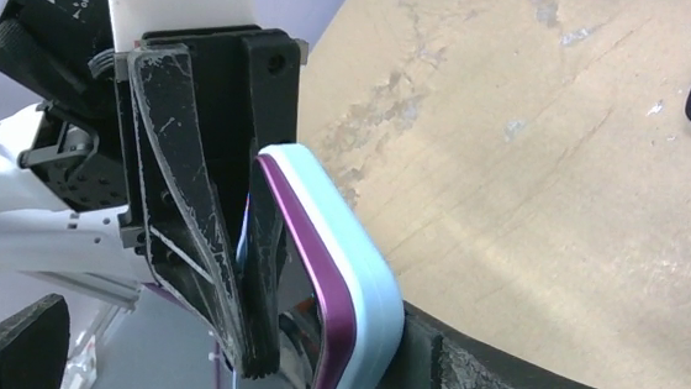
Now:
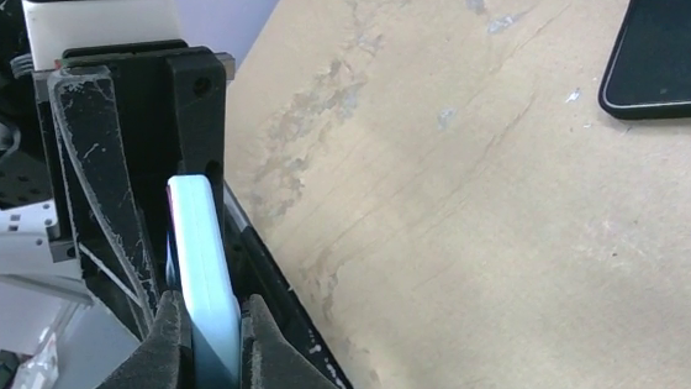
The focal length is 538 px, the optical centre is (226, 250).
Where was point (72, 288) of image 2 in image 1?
[113, 291]
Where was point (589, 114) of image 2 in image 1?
[673, 126]
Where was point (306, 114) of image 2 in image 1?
[363, 125]
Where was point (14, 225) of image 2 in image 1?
[73, 223]
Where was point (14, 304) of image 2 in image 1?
hidden
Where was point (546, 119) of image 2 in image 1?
[624, 131]
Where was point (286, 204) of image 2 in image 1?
hidden
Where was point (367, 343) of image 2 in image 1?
hidden
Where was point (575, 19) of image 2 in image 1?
[658, 31]
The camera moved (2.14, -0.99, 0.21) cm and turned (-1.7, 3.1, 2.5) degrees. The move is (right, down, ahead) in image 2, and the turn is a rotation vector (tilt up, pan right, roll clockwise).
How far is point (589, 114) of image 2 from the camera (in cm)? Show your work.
Match in image 1: (673, 126)
Lens distortion: too large to triangulate
Depth by eye ≈ 29.4 cm
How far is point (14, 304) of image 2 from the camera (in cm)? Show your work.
Match in image 1: hidden, so can't triangulate
Depth by eye ≈ 92.2 cm
